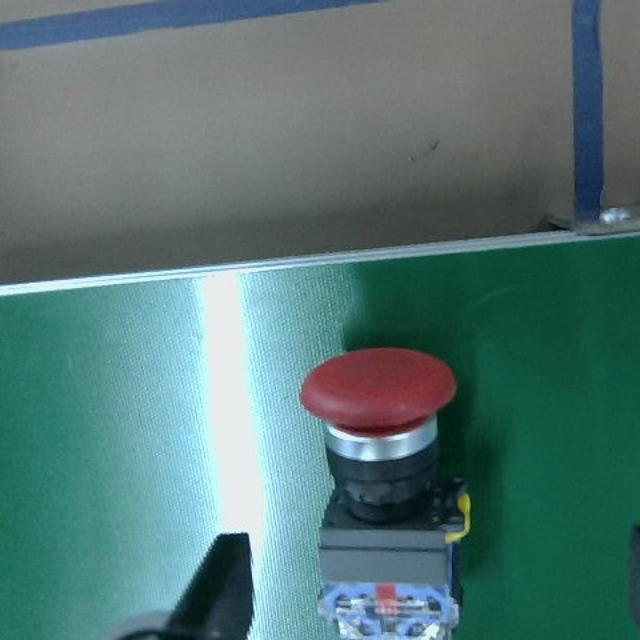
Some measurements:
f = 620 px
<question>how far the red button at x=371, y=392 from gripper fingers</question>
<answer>Approximately 1.7 in.</answer>
